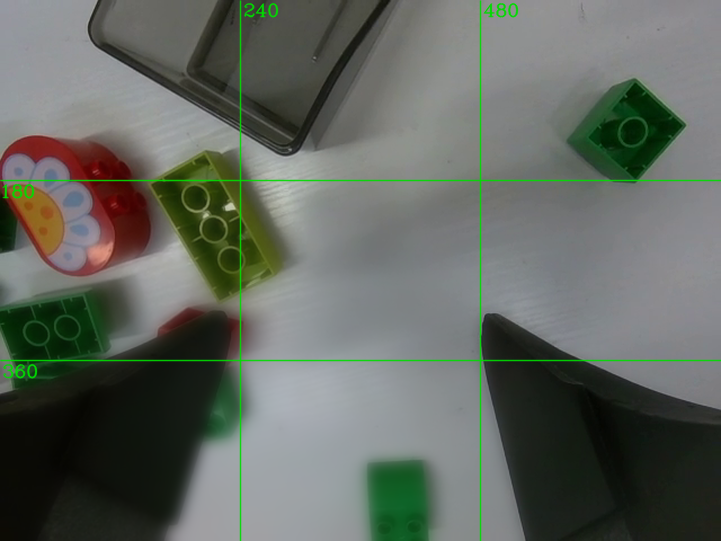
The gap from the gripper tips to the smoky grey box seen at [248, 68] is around 5 inches.
